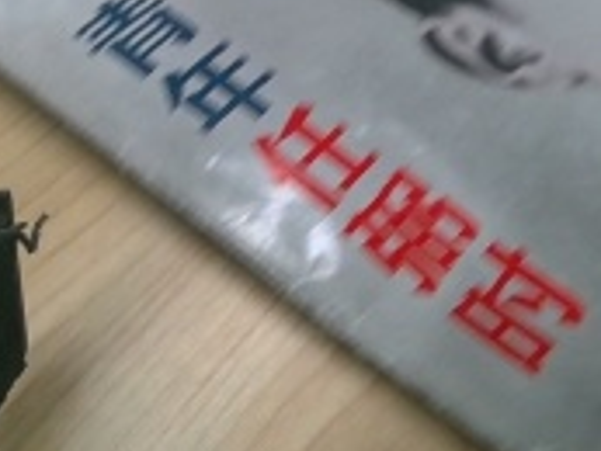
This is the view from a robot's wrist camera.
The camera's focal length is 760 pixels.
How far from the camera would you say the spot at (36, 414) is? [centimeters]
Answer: 10.2
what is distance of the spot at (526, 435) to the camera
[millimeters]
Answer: 105
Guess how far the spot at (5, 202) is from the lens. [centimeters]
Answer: 8.2
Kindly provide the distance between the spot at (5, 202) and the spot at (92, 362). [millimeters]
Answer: 33
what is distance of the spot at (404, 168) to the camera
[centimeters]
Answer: 12.2
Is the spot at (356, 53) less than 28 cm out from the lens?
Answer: Yes.
